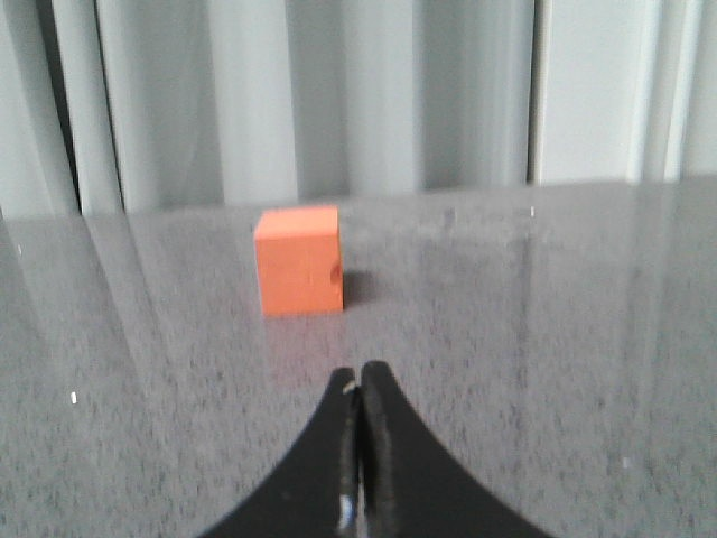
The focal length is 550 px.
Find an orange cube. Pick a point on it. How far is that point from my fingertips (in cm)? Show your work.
Where the fingertips would meet: at (366, 406), depth ≈ 11.7 cm
Orange cube: at (297, 246), depth ≈ 39.3 cm
Forward = object depth - fingertip depth = 39.3 - 11.7 = 27.6 cm
Right of the fingertips ≈ -4.8 cm
Down from the fingertips ≈ -4.0 cm
Distance = sqrt(forward^2 + right^2 + down^2) = sqrt(27.6^2 + (-4.8)^2 + (-4.0)^2) = 28.3 cm
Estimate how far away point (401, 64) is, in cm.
68.3
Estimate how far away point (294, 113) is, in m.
0.706
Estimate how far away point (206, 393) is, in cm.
31.7
